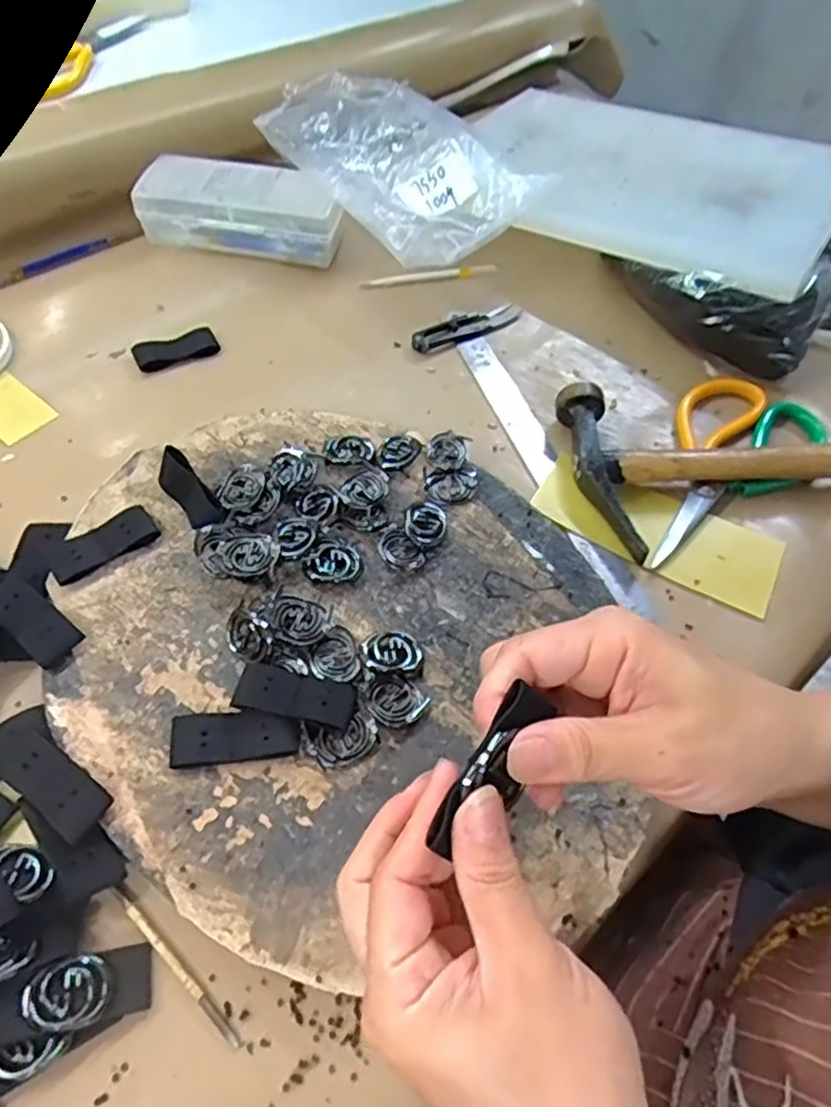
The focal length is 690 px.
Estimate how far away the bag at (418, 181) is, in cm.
60.4
